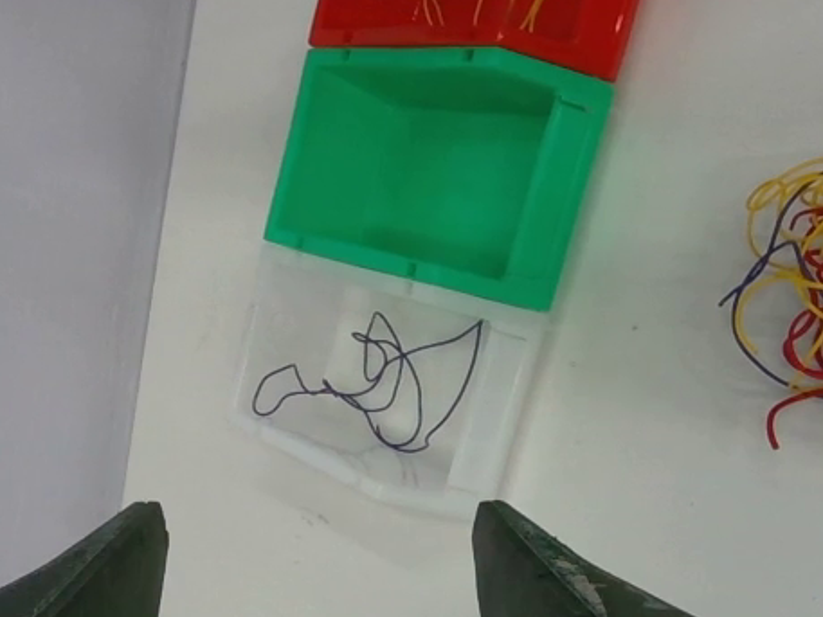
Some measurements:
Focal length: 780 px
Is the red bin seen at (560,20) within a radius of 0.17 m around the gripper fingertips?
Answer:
no
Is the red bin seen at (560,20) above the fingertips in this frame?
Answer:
yes
